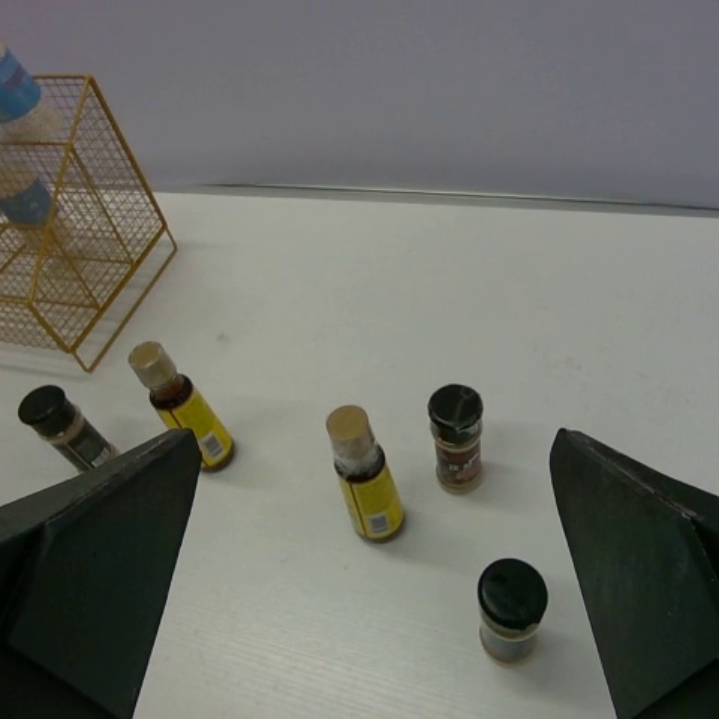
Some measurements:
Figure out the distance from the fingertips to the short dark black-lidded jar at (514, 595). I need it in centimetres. about 24.3 centimetres
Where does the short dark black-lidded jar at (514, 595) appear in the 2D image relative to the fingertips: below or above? below
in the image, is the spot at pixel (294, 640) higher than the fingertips no
